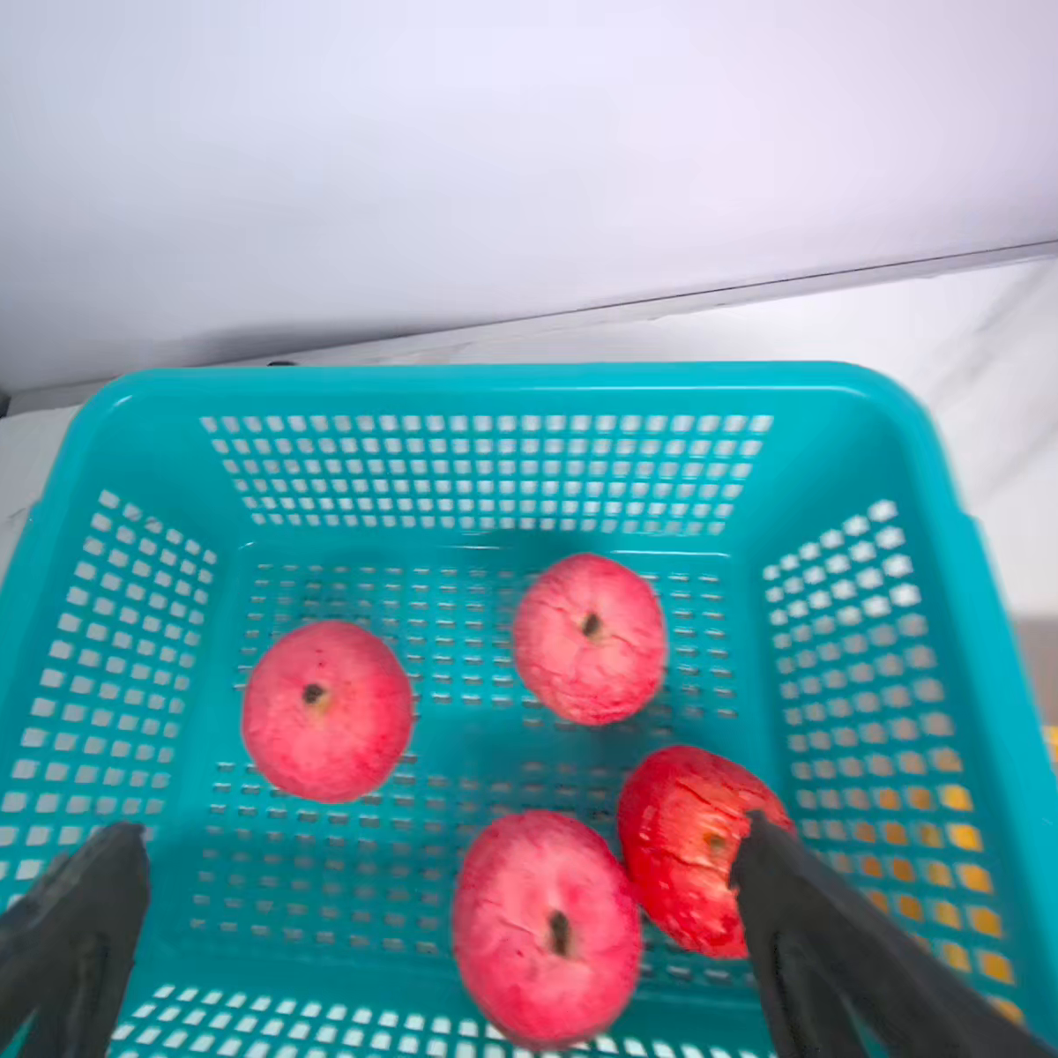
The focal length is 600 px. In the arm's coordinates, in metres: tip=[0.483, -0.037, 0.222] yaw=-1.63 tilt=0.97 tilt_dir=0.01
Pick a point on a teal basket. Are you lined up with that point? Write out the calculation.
Teal basket: at (443, 393)
Going straight down, the gripper lands at: (488, 860)
Offset right in the picture ≈ -0.012 m
Offset up in the picture ≈ 0.162 m
Picture right, in the arm's axes = (cos(yaw), sin(yaw)) = (cos(-1.63), sin(-1.63)) = (-0.059, -0.998)
Picture up, in the arm's axes = (-sin(yaw), cos(yaw)) = (0.998, -0.059)
Move = offset right × picture right + offset up × picture up = -0.012 × (-0.059, -0.998) + 0.162 × (0.998, -0.059) = (0.162, 0.002) m
Target = tip + move = (0.483, -0.037) + (0.162, 0.002) = (0.645, -0.035) m
Distance to move = √(0.162² + 0.002²) = 0.162 m
Lined up (within 0.02 m)? 0.162 ≥ 0.02, so no
